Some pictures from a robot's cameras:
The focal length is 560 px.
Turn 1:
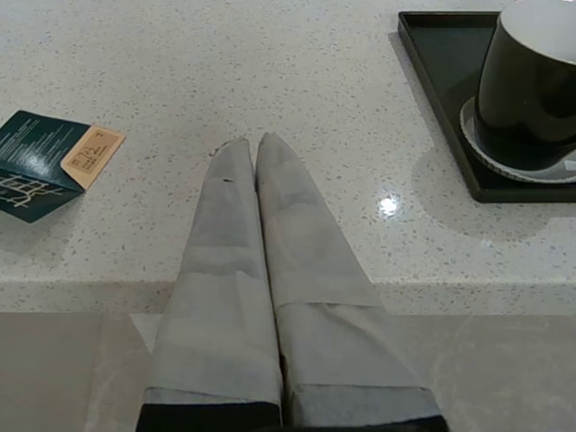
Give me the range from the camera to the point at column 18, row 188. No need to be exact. 36 cm
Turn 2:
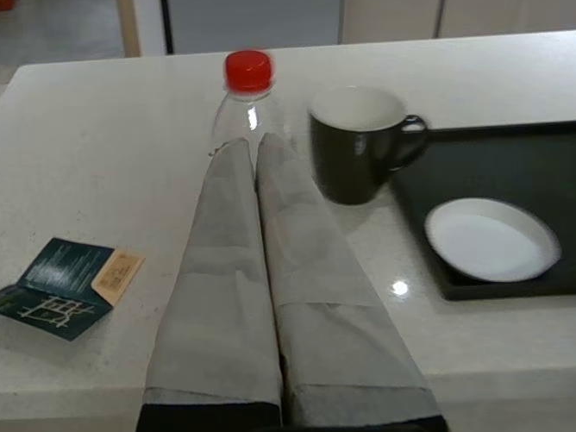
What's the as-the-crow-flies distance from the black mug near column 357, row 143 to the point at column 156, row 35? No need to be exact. 179 cm
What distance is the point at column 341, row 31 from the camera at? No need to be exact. 215 cm
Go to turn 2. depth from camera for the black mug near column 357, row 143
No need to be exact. 52 cm
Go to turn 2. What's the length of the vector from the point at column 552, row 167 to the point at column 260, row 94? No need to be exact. 39 cm
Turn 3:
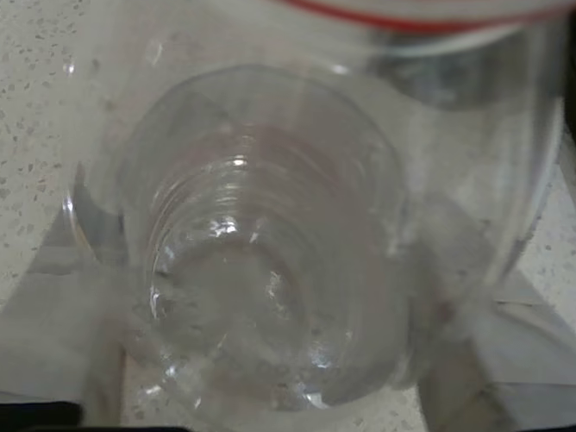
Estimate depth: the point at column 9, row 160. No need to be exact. 22 cm
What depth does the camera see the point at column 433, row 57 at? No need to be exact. 27 cm
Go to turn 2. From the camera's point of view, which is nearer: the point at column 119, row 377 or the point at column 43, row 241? the point at column 119, row 377
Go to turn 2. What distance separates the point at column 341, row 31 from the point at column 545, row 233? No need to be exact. 177 cm
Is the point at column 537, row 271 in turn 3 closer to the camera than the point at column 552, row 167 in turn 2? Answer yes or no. yes
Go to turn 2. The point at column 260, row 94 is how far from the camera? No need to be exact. 37 cm
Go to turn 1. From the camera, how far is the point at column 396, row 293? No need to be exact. 37 cm
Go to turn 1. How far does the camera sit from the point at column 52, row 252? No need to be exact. 35 cm
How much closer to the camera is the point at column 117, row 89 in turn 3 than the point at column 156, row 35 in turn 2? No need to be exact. 185 cm
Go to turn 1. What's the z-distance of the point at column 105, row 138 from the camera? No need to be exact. 42 cm
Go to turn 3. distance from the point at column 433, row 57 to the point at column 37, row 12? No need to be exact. 19 cm
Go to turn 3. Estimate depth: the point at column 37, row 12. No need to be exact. 25 cm
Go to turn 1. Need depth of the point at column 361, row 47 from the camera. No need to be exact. 55 cm
